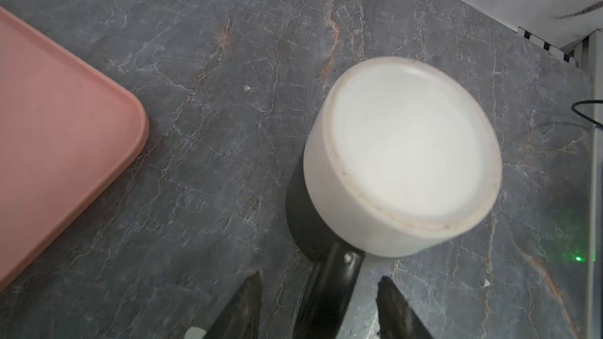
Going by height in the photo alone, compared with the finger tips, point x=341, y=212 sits higher.
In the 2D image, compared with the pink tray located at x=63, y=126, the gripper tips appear lower.
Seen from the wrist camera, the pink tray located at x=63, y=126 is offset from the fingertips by 17 cm to the left.
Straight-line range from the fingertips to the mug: 5 cm.
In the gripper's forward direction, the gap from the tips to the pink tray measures 9 cm.
